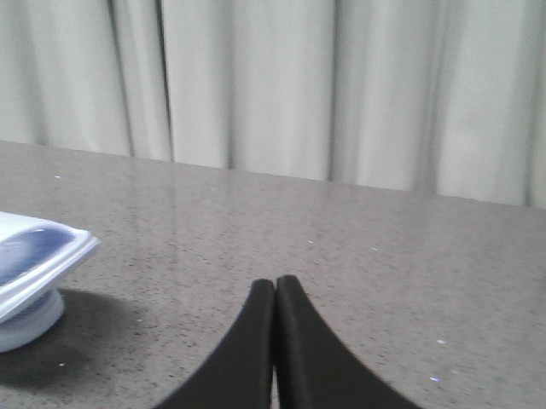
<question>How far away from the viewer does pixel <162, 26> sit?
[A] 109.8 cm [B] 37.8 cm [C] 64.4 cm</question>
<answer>C</answer>
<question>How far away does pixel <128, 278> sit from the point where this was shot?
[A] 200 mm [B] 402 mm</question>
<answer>B</answer>
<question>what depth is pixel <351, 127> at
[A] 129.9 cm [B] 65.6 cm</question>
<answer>B</answer>
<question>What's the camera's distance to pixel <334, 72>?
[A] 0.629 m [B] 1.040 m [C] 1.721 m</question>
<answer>A</answer>
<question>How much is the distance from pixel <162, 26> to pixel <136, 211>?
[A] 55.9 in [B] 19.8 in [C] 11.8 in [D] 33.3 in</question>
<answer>C</answer>
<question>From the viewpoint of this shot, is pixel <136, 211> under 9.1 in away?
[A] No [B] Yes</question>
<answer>A</answer>
